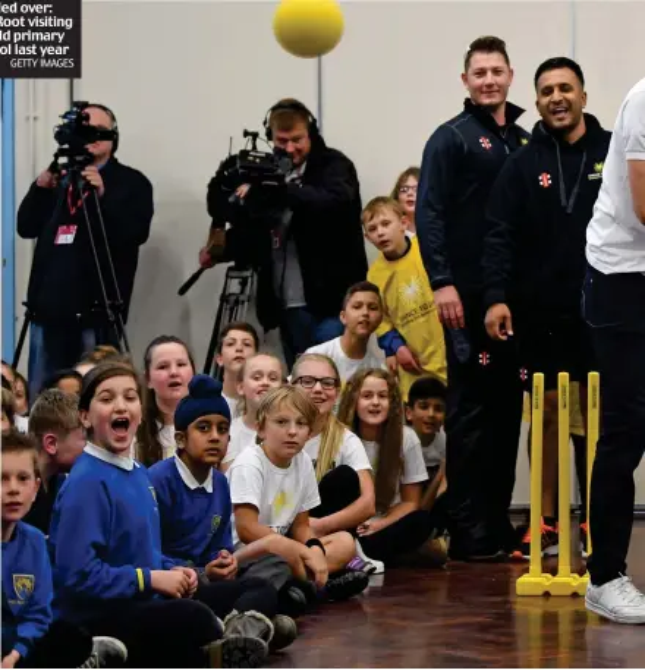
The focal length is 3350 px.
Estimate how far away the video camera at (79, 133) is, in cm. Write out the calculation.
Endpoints: (76, 101), (76, 172)
Actual span ≈ 29.5 cm
Apparent span = 172 - 101 = 71 px
Distance = focal length * actual span / apparent span = 3350 * 29.5 / 71 = 1391.9 cm
